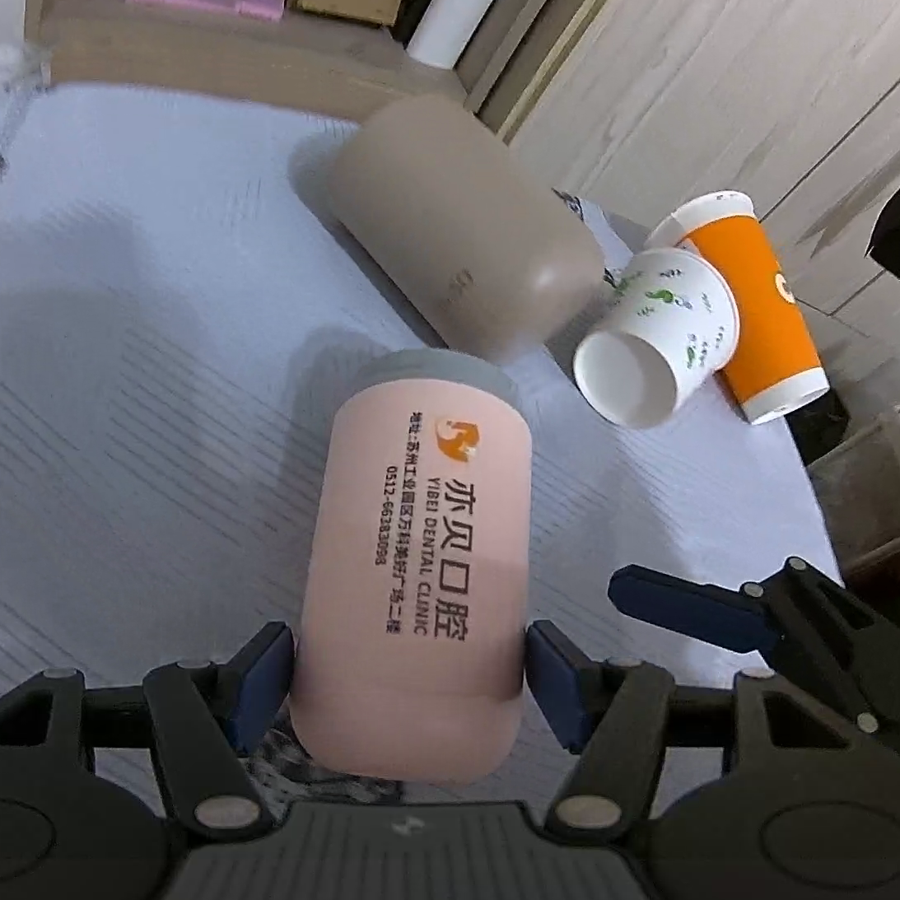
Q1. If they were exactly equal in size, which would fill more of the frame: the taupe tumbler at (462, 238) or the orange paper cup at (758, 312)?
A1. the taupe tumbler

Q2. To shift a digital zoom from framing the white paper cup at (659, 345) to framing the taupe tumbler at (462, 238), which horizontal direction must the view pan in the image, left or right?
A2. left

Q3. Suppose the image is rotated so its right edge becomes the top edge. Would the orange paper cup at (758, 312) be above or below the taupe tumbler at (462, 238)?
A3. above

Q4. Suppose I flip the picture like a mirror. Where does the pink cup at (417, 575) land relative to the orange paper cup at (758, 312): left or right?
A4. right

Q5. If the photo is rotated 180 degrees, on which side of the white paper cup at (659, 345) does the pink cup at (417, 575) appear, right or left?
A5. right

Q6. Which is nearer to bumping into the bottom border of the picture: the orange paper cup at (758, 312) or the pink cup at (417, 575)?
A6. the pink cup

